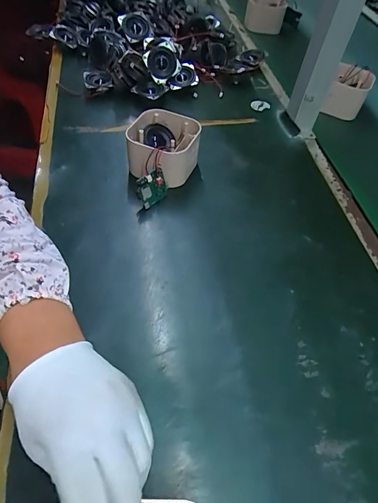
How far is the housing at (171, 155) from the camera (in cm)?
48.5
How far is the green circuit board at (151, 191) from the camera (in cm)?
45.9
